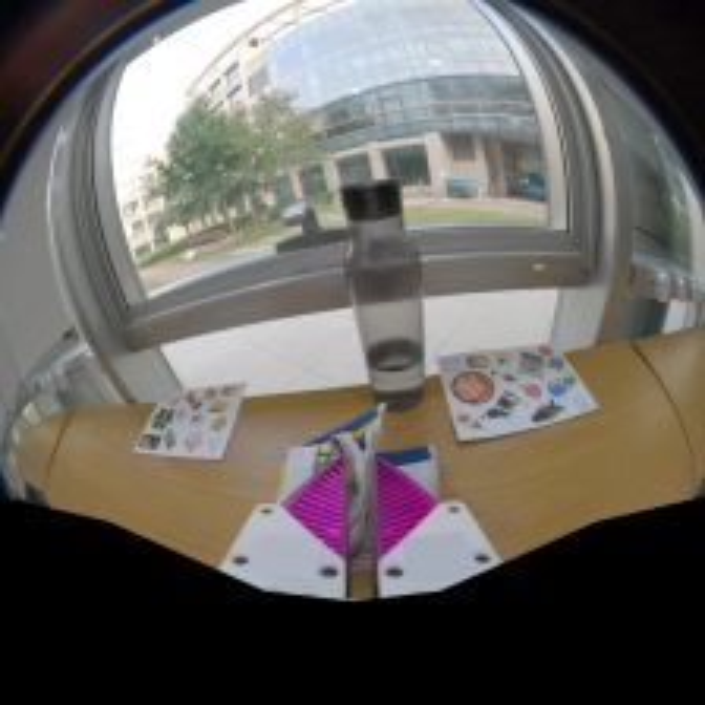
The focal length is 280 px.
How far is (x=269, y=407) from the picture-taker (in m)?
0.417

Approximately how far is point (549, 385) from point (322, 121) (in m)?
0.545

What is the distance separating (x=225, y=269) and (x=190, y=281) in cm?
8.2

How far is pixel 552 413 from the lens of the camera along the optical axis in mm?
293

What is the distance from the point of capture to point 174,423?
0.417m

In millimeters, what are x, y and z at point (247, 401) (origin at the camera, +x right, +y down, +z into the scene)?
(-179, 84, 436)

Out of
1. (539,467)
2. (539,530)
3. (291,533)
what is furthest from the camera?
(539,467)

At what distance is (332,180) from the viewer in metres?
0.387

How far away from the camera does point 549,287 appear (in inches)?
14.91

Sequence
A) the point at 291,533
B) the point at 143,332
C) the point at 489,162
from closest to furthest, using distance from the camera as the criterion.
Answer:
the point at 291,533 < the point at 489,162 < the point at 143,332

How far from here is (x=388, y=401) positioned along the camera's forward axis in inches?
14.07

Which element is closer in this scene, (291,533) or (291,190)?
(291,533)

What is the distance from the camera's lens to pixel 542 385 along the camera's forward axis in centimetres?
33.5

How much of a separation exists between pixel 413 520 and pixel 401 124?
48.9 cm

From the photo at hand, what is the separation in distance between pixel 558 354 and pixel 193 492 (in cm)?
61.2

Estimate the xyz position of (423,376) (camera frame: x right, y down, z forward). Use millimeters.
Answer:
(92, 32, 352)

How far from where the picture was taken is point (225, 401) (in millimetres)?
443

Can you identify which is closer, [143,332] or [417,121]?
[417,121]

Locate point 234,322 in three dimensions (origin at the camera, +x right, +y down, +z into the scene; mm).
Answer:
(-214, -52, 464)

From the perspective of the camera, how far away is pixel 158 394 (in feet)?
1.930

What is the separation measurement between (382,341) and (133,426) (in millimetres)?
543

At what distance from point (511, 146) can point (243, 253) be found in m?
0.530

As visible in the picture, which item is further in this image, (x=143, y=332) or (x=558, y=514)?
(x=143, y=332)
